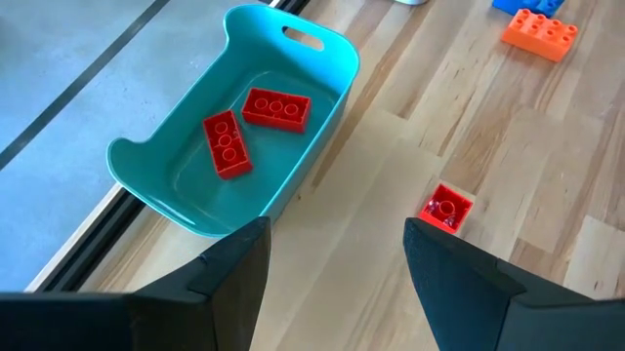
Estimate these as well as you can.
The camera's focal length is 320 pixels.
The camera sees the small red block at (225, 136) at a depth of 30.8 centimeters.
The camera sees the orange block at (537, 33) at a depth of 33.1 centimeters.
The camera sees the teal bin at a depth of 30.1 centimeters.
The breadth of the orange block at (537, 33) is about 3.5 centimeters.
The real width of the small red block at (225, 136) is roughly 3.3 centimeters.
